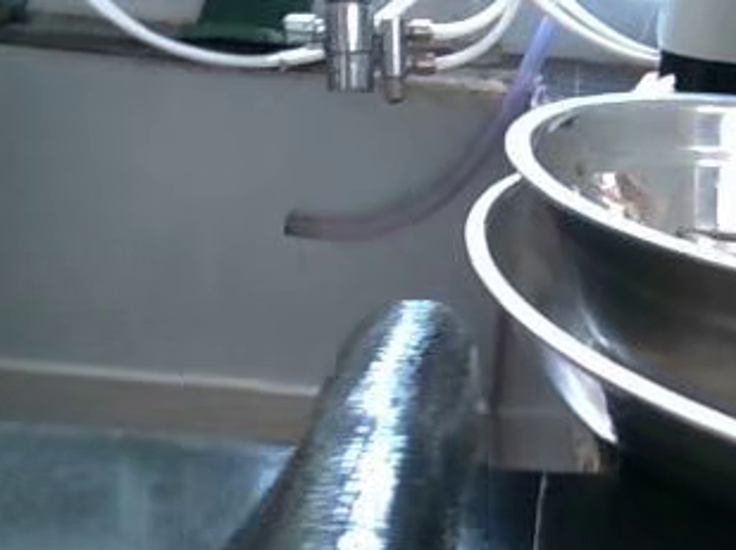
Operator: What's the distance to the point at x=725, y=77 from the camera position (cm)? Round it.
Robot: 48 cm, roughly.
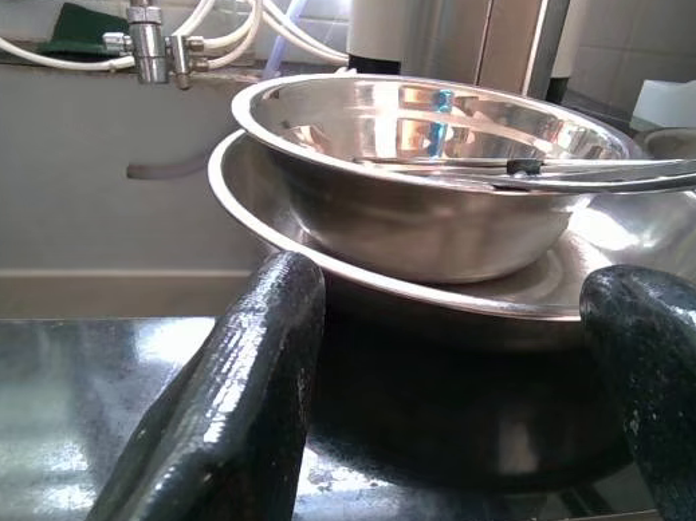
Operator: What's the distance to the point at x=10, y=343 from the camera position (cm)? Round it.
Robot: 14 cm, roughly.
